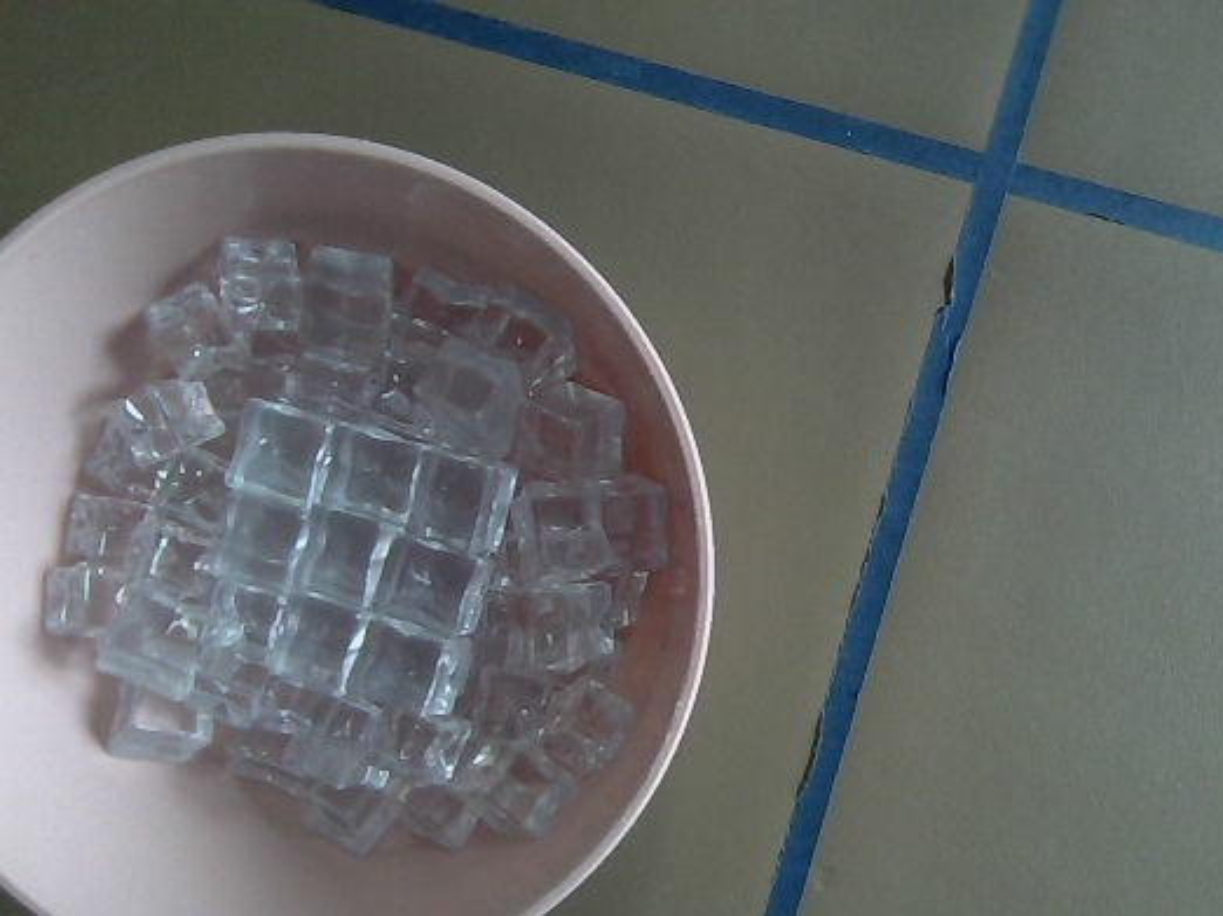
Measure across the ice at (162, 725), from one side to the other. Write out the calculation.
Physical span ≈ 1.9 cm
Opposite edges: (155, 760), (169, 698)
Apparent span = sqrt((169 - 155)^2 + (760 - 698)^2) = 64 px
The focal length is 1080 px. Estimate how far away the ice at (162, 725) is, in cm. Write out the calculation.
Depth = focal length * physical span / apparent span = 1080 * 1.9 / 64 = 32.1 cm
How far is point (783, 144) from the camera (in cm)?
33.9
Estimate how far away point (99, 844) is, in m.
0.284
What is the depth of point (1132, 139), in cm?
33.6
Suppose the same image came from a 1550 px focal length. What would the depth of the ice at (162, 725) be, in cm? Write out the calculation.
Depth = focal length * physical span / apparent span = 1550 * 1.9 / 64 = 46.0 cm
